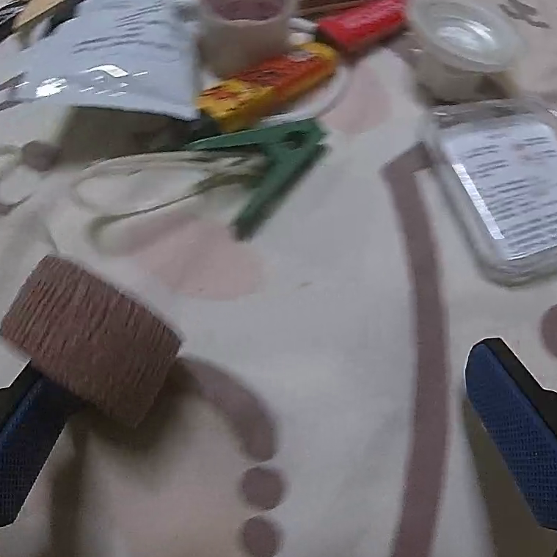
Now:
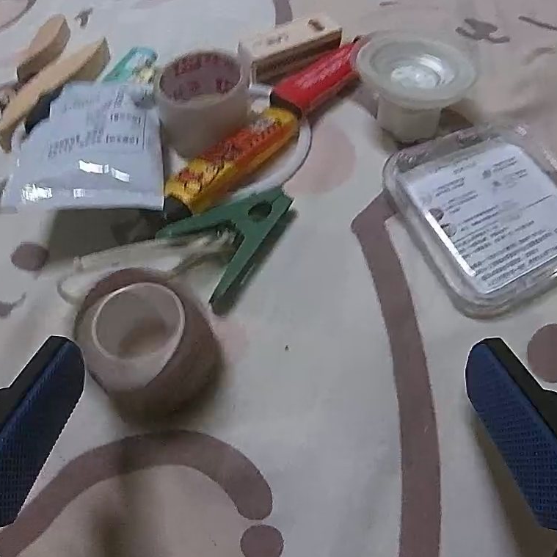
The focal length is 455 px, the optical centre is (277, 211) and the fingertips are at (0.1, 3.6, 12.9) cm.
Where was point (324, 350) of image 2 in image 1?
[345, 292]
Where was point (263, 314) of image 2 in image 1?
[285, 246]
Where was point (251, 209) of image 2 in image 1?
[285, 136]
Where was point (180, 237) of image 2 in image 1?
[208, 152]
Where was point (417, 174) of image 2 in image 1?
[454, 132]
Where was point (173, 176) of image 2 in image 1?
[206, 91]
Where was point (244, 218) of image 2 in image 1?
[277, 144]
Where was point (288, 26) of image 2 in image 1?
out of view
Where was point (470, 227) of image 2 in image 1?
[500, 194]
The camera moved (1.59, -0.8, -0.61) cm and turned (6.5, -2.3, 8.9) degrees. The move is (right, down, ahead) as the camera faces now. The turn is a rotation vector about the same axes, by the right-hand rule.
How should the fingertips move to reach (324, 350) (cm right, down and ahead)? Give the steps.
Same point in image 1: (345, 292)
Lens distortion: small
With the camera's turn undone = (345, 292) rotated by (-6.5, 2.3, -8.9) degrees = (382, 334)
Parallax in x = 382 - 324 = 58 px
Pixels from centre = 382 - 277 = 105 px
Depth = (focal length × move right - pixels from centre × move ahead) / parallax = (455 × 1.59 - 105 × (-0.61)) / 58 = (723.45 - (-64.05)) / 58 = 787.5 / 58 = 13.6 cm
Right of the camera ≈ 1.5 cm
Down from the camera ≈ 4.3 cm
Offset = (right, down, depth) - fingertips = (1.5, 4.3, 13.6) - (0.1, 3.6, 12.9) = (1.4, 0.7, 0.7) cm
Would closing now pinch that exact spot? yes
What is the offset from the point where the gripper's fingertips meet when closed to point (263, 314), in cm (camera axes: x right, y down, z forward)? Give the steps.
Same point in image 1: (285, 246)
Lens distortion: small
With the camera's turn undone = (285, 246) rotated by (-6.5, 2.3, -8.9) degrees = (313, 295)
Parallax in x = 313 - 263 = 50 px
Pixels from centre = 313 - 277 = 36 px
Depth = (focal length × move right - pixels from centre × move ahead) / parallax = (455 × 1.59 - 36 × (-0.61)) / 50 = (723.45 - (-21.96)) / 50 = 745.41 / 50 = 14.9 cm
Right of the camera = (x - centre x) × depth / focal length = (263 - 277) × 14.9 / 455 = -0.5 cm
Down from the camera = (y - centre y) × depth / focal length = (314 - 211) × 14.9 / 455 = 3.4 cm
Offset = (right, down, depth) - fingertips = (-0.5, 3.4, 14.9) - (0.1, 3.6, 12.9) = (-0.6, -0.2, 2.0) cm
Would closing now pinch that exact spot? no
